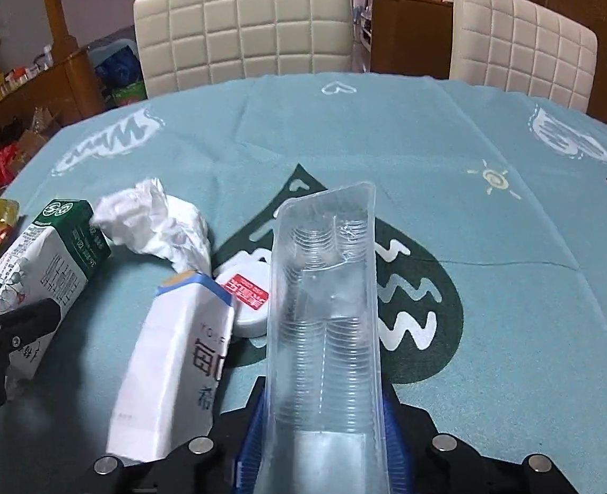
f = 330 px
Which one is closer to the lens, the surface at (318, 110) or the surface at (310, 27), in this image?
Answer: The surface at (318, 110)
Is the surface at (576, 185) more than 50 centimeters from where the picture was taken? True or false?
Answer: False
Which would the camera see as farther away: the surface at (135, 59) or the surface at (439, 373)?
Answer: The surface at (135, 59)
